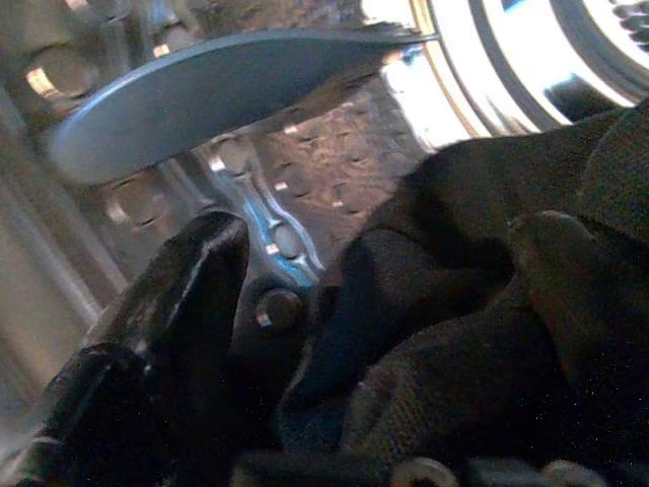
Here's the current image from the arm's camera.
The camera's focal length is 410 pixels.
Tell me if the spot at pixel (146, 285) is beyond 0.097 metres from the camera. Nope.
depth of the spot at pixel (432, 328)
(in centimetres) 8.5 centimetres.
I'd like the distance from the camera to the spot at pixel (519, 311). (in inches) 3.5 inches.
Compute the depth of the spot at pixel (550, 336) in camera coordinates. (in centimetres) 8.4 centimetres.
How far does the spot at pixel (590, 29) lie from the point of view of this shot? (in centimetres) 36.4 centimetres.
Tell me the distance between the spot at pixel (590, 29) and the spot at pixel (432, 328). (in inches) 16.0 inches.
